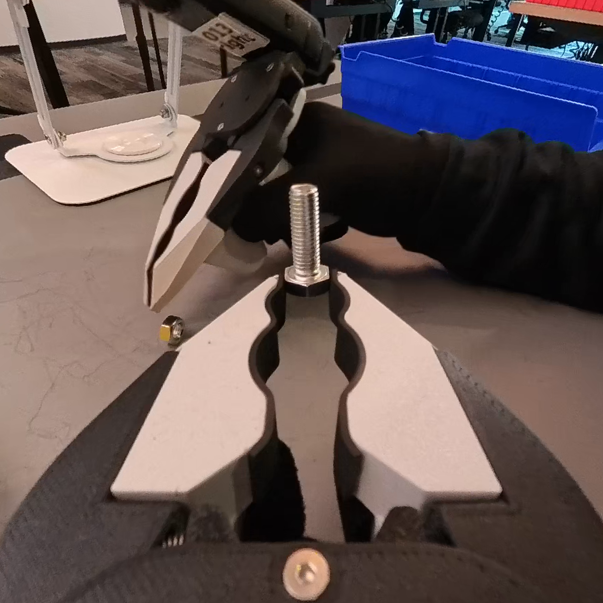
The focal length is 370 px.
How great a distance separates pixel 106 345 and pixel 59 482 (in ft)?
0.614

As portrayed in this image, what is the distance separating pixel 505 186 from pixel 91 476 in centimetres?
26.6

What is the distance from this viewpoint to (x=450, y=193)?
248 mm

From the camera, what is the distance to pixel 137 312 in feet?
0.841

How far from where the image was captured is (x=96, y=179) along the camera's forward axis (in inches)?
15.12

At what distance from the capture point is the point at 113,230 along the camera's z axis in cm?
32.6

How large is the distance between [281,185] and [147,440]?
19.1 centimetres

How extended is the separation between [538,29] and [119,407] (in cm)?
211.8

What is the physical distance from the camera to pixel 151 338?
239 millimetres

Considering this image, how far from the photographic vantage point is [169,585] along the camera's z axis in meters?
0.047

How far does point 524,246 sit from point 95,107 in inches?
23.24

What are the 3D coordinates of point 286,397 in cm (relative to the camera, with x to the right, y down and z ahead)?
(-0.9, 5.6, 21.1)

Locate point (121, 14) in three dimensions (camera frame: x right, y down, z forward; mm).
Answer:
(-1855, -2946, 4016)

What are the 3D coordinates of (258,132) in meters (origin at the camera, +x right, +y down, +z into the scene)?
(-0.022, -0.088, 0.201)

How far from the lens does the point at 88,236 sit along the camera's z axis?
1.047 feet

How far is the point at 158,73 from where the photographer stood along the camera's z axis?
3.192 metres

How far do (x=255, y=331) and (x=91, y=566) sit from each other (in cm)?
5.9

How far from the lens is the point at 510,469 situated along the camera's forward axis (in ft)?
0.211
